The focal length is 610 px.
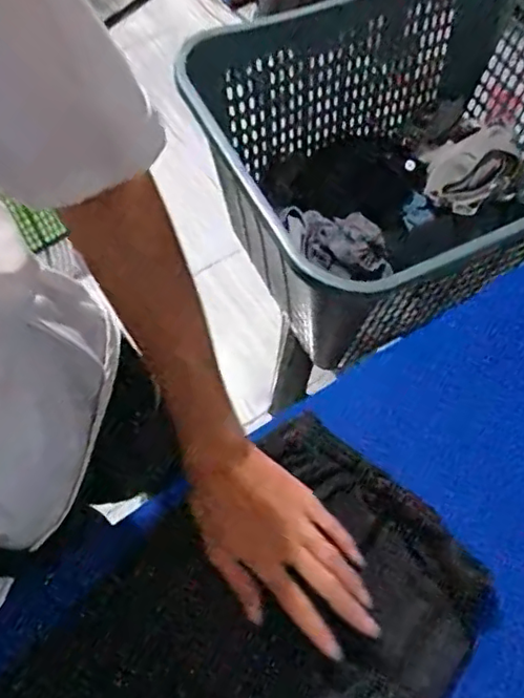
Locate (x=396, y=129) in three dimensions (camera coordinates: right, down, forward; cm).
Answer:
(24.1, -39.1, 107.6)

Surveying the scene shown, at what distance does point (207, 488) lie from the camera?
480 millimetres

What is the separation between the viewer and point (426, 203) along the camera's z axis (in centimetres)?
97.5

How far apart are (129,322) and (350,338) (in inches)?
20.31

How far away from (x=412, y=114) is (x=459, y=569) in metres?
0.82

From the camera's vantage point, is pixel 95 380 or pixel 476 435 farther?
pixel 476 435

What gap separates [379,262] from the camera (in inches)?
35.38

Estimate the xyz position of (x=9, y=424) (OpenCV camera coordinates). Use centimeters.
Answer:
(-16.7, 5.1, 42.2)

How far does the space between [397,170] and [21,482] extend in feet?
2.56

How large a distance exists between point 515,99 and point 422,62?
164 mm

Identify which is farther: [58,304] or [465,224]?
[465,224]

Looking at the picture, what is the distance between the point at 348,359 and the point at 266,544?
496 mm

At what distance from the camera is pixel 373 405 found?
0.95 meters

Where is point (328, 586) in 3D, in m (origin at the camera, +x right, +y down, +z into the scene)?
(0.050, 0.180, 0.463)

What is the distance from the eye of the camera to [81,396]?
52.4cm

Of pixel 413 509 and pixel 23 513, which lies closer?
pixel 23 513

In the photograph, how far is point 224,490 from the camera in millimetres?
478

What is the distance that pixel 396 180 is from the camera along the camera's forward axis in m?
1.01

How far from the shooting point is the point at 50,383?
0.48 metres

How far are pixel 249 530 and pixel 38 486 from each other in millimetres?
163

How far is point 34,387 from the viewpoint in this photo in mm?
448

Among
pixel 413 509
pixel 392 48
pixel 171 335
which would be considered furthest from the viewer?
pixel 392 48

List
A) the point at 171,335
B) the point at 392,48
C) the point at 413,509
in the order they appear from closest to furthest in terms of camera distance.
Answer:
the point at 171,335, the point at 413,509, the point at 392,48
